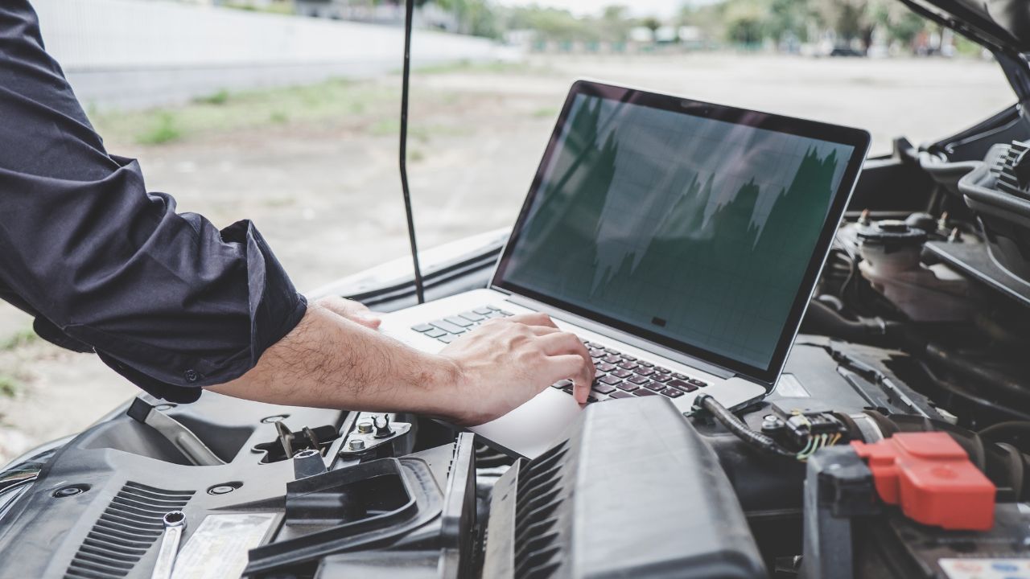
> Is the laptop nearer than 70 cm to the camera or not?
No
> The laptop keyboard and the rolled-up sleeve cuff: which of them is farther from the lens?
The laptop keyboard
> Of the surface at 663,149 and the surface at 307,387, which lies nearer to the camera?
The surface at 307,387
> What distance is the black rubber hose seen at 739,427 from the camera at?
80.1 cm
